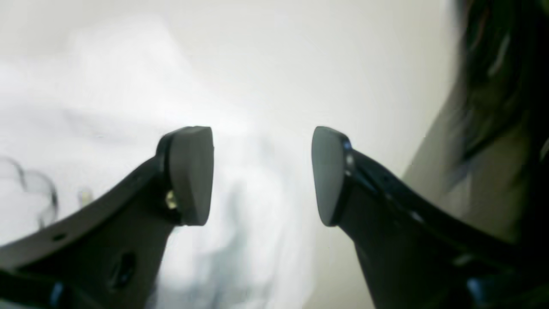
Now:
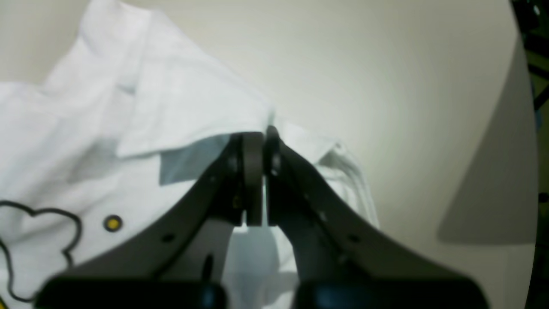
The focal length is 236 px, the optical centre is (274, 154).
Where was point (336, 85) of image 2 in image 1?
[321, 106]
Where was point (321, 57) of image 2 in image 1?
[312, 84]
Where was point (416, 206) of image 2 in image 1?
hidden
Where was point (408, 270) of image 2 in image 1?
on the gripper
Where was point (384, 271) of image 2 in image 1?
on the gripper
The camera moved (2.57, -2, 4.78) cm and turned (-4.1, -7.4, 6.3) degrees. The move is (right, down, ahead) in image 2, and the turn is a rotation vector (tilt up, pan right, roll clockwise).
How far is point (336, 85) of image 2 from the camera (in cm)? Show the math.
Same point in image 1: (321, 106)
Lens distortion: small
Without the rotation = (321, 106) rotated by (4.1, 7.4, -6.3) degrees = (348, 79)
Shift in x = 348 - 336 = 12 px
Pixels from centre = 348 - 274 = 74 px
Depth = (focal length * move right - pixels from centre * move ahead) / shift = (236 * 2.57 - 74 * 4.78) / 12 = (606.52 - 353.72) / 12 = 252.8 / 12 = 21.1 cm
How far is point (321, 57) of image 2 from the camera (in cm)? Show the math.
Same point in image 1: (312, 84)
Lens distortion: small
Without the rotation = (312, 84) rotated by (4.1, 7.4, -6.3) degrees = (336, 57)
Shift in x = 336 - 321 = 15 px
Pixels from centre = 336 - 274 = 62 px
Depth = (focal length * move right - pixels from centre * move ahead) / shift = (236 * 2.57 - 62 * 4.78) / 15 = (606.52 - 296.36) / 15 = 310.16 / 15 = 20.7 cm
